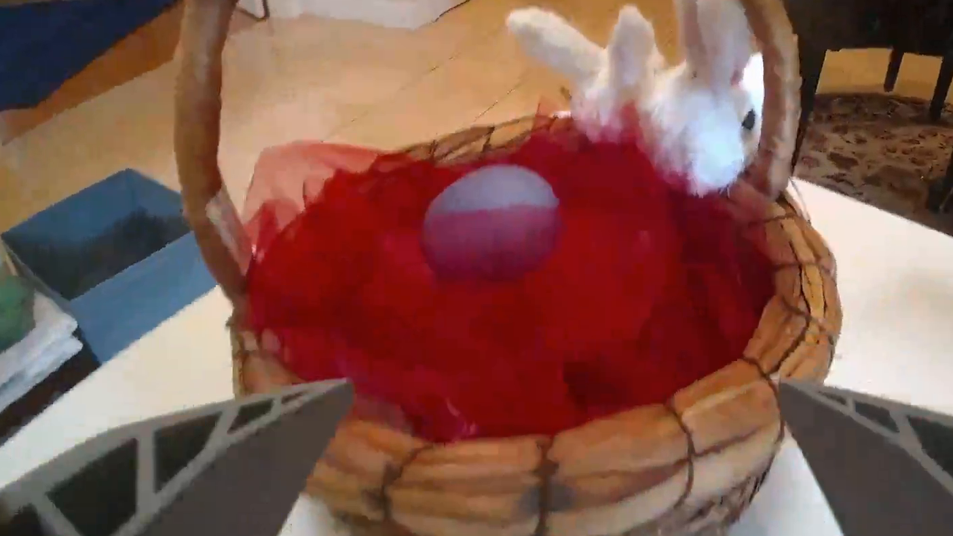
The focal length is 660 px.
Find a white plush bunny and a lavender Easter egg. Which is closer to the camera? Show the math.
White plush bunny: at (699, 108), depth ≈ 28.0 cm
Lavender Easter egg: at (487, 230), depth ≈ 22.1 cm
Comparison: 22.1 < 28.0
Answer: lavender Easter egg
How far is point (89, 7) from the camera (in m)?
3.48
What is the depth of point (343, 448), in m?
0.18
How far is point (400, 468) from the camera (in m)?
0.18
